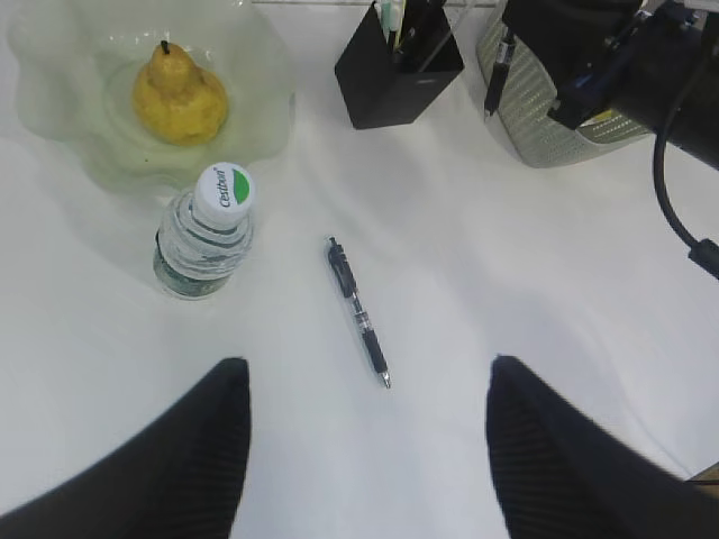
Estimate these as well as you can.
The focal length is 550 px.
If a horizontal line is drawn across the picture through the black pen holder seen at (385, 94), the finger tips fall below it.
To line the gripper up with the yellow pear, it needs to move 0.148 m to the left.
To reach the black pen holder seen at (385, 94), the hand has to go right.
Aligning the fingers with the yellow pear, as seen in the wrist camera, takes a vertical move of 0.028 m up.
